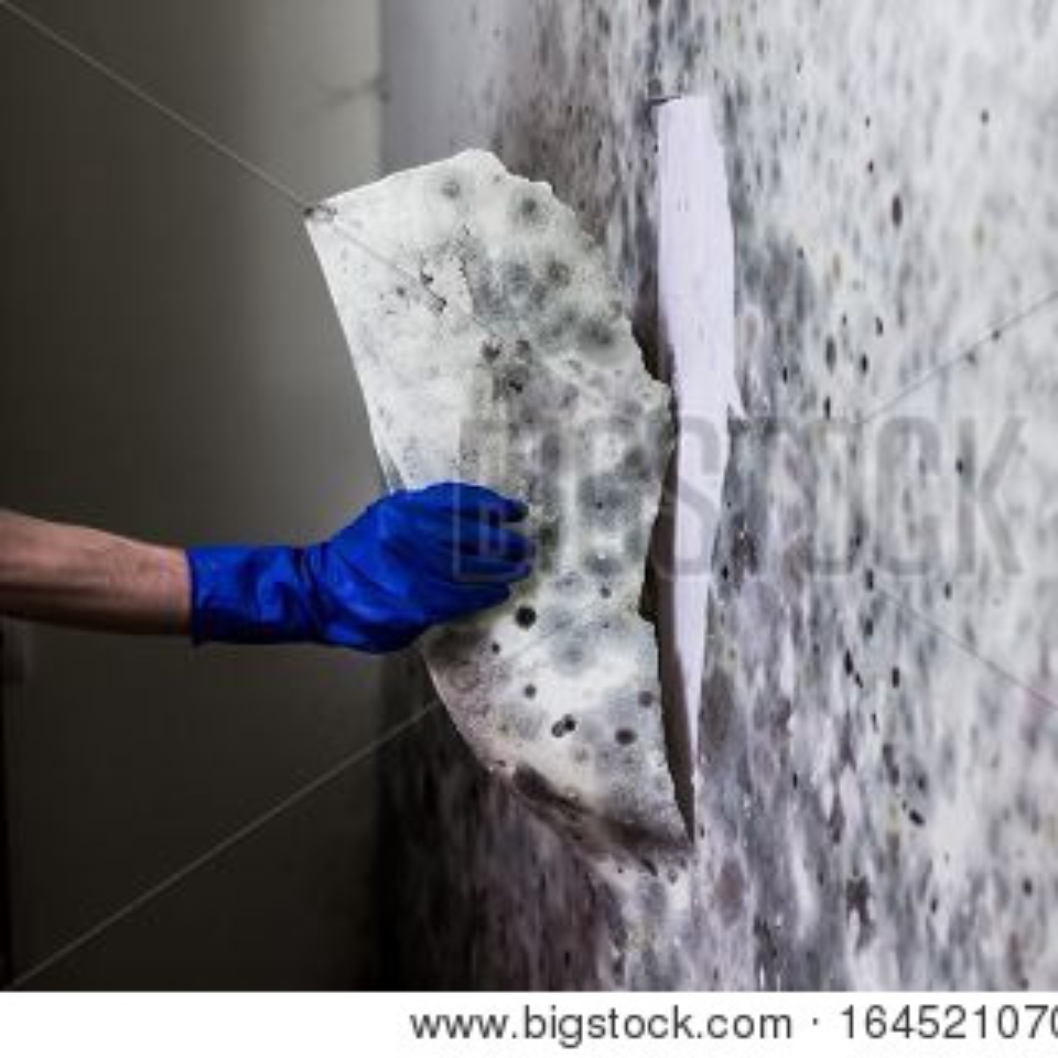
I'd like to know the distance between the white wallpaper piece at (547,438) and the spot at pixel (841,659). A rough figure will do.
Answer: 1ft
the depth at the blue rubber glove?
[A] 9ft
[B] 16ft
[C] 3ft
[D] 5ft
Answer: [D]
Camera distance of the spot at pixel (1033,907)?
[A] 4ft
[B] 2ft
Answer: [A]
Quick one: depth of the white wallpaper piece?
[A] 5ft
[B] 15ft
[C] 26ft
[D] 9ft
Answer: [A]
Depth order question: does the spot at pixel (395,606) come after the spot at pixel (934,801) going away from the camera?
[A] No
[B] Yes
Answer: [B]
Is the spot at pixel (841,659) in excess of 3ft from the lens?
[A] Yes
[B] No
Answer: [A]
